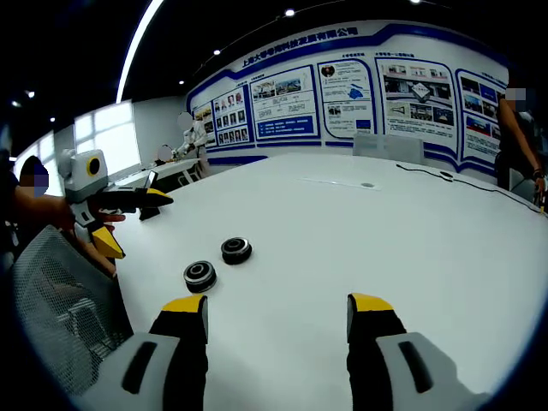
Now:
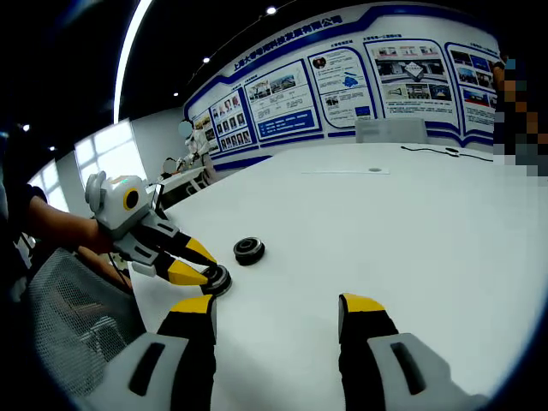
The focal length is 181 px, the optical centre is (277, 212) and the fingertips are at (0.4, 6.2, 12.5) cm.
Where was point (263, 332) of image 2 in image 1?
[247, 332]
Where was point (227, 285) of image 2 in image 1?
[212, 282]
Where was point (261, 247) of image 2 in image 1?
[248, 248]
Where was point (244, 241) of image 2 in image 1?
[232, 241]
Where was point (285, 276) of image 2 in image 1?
[270, 279]
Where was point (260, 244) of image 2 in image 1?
[248, 245]
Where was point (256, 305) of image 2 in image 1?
[241, 304]
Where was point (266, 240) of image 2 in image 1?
[254, 241]
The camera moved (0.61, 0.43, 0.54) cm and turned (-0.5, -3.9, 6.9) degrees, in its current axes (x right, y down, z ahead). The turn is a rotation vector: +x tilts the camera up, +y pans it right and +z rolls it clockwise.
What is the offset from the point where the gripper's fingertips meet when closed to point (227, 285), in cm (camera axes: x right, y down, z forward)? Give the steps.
Same point in image 1: (212, 282)
Lens distortion: small
Corrected for the turn = (212, 282) rotated by (0.5, 3.9, -6.9) degrees = (234, 285)
Parallax in x = 234 - 227 = 7 px, too small to triangulate
Estimated depth ≈ 20.0 cm
Right of the camera ≈ -6.0 cm
Down from the camera ≈ 8.9 cm
Offset = (right, down, depth) - fingertips = (-6.0, 8.9, 20.0) - (0.4, 6.2, 12.5) = (-6.4, 2.7, 7.5) cm
Would closing now pinch that exact spot? no
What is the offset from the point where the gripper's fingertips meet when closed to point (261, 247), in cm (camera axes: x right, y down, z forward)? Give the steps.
Same point in image 1: (248, 248)
Lens distortion: small
Corrected for the turn = (248, 248) rotated by (0.5, 3.9, -6.9) degrees = (265, 249)
Parallax in x = 265 - 261 = 4 px, too small to triangulate
Estimated depth ≈ 24.7 cm
Right of the camera = (x - centre x) × depth / focal length = (261 - 277) × 24.7 / 181 = -2.2 cm
Down from the camera = (y - centre y) × depth / focal length = (247 - 212) × 24.7 / 181 = 4.8 cm
Offset = (right, down, depth) - fingertips = (-2.2, 4.8, 24.7) - (0.4, 6.2, 12.5) = (-2.6, -1.4, 12.2) cm
Would closing now pinch that exact spot? no
